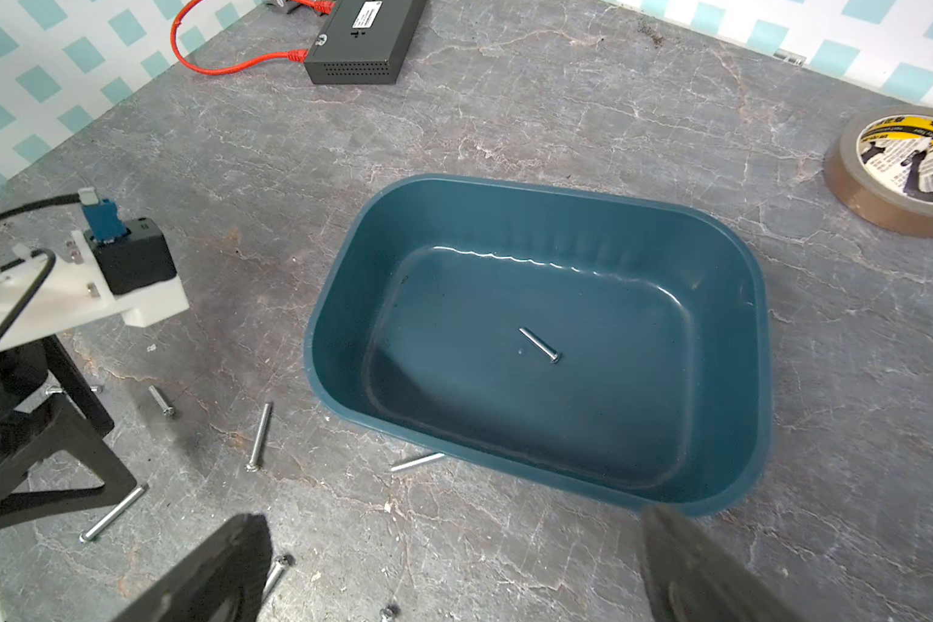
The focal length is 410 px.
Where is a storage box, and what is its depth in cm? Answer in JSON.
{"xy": [700, 313], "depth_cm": 27.0}
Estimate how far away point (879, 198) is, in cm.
28.4
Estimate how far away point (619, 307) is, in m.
0.293
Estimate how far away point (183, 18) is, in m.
0.538
